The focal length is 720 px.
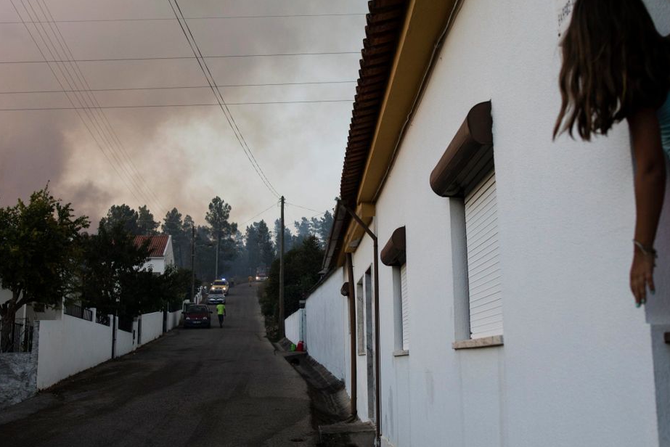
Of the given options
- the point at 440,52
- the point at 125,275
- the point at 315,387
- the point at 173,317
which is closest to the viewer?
the point at 440,52

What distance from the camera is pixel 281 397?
1390 centimetres

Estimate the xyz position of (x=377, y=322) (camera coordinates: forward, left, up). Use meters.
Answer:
(9.42, -0.55, -1.29)

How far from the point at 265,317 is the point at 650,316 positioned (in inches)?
2043

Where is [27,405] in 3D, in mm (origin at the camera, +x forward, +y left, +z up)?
(13891, 5850, -3461)

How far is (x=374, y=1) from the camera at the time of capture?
16.8ft

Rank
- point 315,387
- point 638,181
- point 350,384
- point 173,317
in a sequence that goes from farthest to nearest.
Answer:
point 173,317 → point 315,387 → point 350,384 → point 638,181

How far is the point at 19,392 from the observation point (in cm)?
1468

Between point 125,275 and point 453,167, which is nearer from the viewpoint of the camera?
point 453,167

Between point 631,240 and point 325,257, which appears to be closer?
point 631,240

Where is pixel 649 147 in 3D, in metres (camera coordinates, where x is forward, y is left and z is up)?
(2.20, -0.96, 0.23)

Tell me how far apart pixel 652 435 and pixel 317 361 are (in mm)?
22766

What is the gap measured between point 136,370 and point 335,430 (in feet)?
38.1

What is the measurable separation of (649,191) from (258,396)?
40.9ft

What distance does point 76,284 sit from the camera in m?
19.0

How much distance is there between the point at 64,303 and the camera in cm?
2005

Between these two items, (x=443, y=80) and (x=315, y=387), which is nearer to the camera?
(x=443, y=80)

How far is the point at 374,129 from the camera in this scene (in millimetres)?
8055

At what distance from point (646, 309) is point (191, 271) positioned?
6006 cm

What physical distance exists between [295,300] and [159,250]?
694 inches

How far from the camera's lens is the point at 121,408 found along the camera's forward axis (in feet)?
41.5

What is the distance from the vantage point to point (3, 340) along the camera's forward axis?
625 inches

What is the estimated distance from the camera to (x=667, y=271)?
7.49 feet
